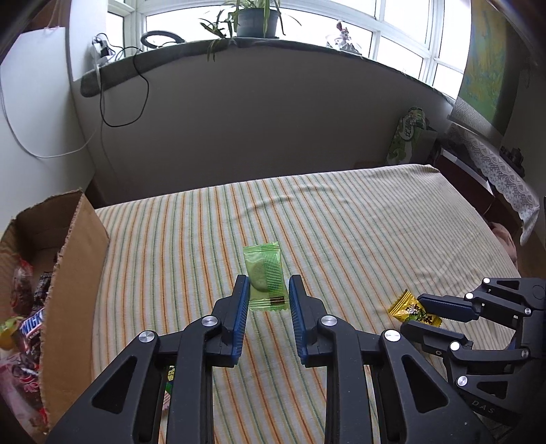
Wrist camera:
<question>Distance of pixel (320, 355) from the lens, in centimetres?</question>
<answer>Somewhere near 6.4 centimetres.</answer>
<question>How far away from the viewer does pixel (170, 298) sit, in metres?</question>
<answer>That's 0.143 metres.</answer>
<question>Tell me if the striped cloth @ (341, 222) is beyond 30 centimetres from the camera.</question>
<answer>no</answer>
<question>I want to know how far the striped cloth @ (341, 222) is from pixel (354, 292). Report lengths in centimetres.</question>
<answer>Close to 7.7 centimetres.</answer>
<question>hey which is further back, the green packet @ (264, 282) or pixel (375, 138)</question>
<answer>It's pixel (375, 138).</answer>
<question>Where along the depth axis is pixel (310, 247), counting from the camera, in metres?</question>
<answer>I'd estimate 0.184 metres.</answer>
